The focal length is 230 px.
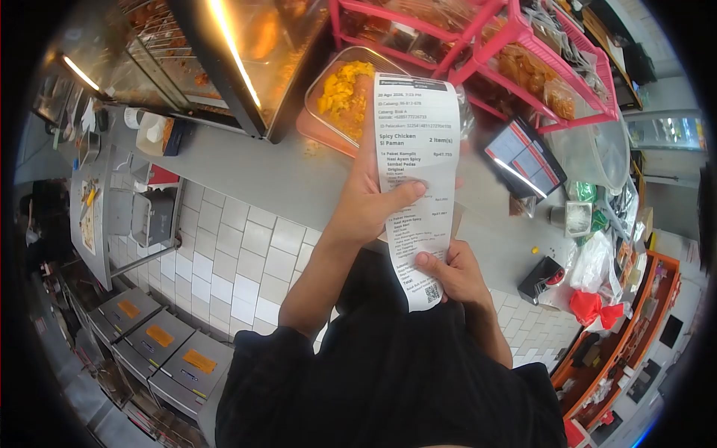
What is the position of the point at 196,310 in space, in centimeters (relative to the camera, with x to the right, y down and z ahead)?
(-142.6, 78.0, 145.3)

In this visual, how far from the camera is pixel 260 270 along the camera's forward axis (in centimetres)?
146.0

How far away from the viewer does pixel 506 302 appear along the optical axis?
1.661 meters

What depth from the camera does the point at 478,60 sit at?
0.306 m

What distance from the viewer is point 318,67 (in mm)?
455

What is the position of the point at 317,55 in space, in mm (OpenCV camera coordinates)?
(-109, -386, 432)

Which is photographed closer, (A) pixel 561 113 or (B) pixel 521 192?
(A) pixel 561 113

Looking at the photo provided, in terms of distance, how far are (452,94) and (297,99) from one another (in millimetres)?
368

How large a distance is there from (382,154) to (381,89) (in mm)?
64

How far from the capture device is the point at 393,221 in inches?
10.14

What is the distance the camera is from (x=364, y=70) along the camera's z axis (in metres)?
0.463

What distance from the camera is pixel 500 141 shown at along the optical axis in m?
0.483

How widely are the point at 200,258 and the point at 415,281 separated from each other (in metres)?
1.757

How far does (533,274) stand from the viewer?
60.3 cm

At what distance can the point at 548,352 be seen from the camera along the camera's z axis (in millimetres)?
1875

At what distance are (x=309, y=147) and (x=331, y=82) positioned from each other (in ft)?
0.550

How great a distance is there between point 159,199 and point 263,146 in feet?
3.876

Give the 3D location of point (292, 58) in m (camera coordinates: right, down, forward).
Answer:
(-0.145, -0.323, 0.364)

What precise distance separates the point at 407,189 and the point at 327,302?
18.9cm
